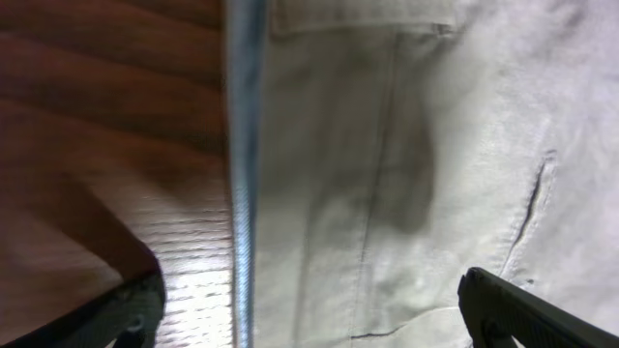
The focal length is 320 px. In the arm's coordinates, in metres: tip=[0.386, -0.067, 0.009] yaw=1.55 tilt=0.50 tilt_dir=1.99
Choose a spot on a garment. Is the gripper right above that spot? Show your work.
Garment: at (437, 141)
Going straight down, the gripper lands at: (287, 259)
Error right in the picture ≈ 0.058 m
Error up in the picture ≈ 0.040 m
Picture right, in the arm's axes = (cos(yaw), sin(yaw)) = (cos(1.55), sin(1.55)) = (0.021, 1.000)
Picture up, in the arm's axes = (-sin(yaw), cos(yaw)) = (-1.000, 0.021)
Move = error right · picture right + error up · picture up = 0.058 · (0.021, 1.000) + 0.040 · (-1.000, 0.021) = (-0.039, 0.059) m
New position = tip + move = (0.386, -0.067) + (-0.039, 0.059) = (0.347, -0.008) m
Length of the move = √((-0.039)² + 0.059²) = 0.071 m
Lined up (within 0.02 m)? 0.071 ≥ 0.02, so no
